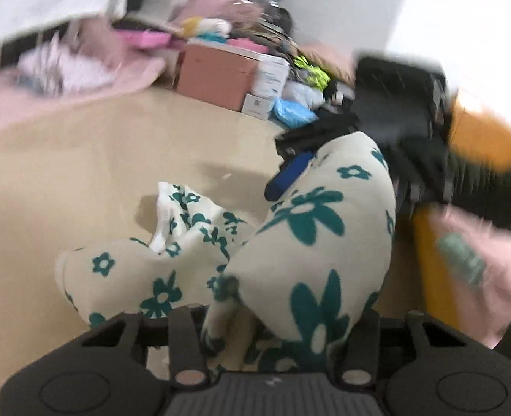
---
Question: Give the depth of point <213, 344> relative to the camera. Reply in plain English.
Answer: Approximately 70 mm.

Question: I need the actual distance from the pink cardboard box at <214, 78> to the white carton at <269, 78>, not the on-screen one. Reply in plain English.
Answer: Somewhere around 128 mm.

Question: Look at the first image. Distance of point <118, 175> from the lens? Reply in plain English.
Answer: The depth is 282 mm.

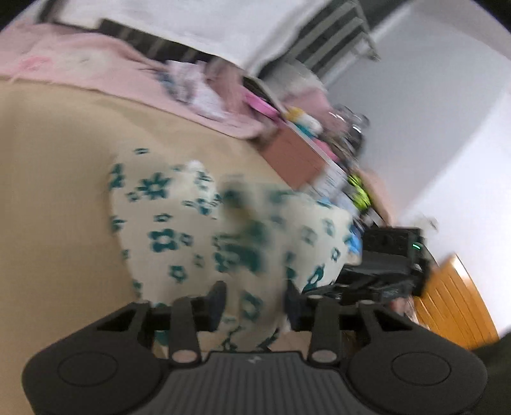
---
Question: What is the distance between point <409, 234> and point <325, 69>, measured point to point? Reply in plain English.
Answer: 1165 mm

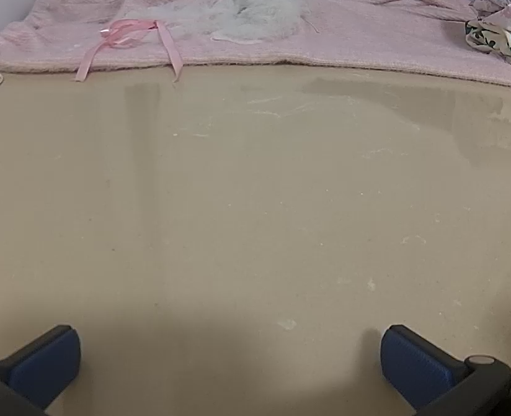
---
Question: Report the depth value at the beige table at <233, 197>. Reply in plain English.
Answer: The depth is 230 mm.

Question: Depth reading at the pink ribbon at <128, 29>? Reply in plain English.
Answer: That's 437 mm.

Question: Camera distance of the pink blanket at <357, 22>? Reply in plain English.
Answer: The pink blanket at <357, 22> sits about 486 mm away.

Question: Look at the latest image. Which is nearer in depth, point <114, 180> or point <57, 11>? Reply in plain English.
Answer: Point <114, 180> is closer.

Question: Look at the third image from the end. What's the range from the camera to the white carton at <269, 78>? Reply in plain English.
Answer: Close to 587 mm.

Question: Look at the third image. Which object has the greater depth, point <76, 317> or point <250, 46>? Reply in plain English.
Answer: My answer is point <250, 46>.

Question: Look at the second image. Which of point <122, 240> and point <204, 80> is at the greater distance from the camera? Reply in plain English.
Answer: Point <204, 80> is the more distant one.

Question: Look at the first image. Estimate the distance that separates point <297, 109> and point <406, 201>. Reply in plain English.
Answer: About 519 mm, straight-line.

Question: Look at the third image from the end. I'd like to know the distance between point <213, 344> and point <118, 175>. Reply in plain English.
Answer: The distance is about 264 mm.

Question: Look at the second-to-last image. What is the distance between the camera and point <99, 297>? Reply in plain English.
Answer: About 145 mm from the camera.

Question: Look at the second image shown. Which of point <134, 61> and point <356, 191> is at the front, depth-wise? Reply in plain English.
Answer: That would be point <134, 61>.

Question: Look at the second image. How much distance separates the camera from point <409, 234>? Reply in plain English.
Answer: Somewhere near 262 mm.

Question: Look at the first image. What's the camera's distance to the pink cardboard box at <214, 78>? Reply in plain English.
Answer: 604 mm from the camera.

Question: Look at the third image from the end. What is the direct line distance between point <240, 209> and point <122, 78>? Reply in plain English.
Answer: ~525 mm

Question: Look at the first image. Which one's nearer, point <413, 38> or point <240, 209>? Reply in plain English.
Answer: It looks like point <240, 209> is nearer.

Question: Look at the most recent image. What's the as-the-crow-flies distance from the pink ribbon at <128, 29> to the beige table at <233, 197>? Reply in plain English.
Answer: Straight line: 299 mm.

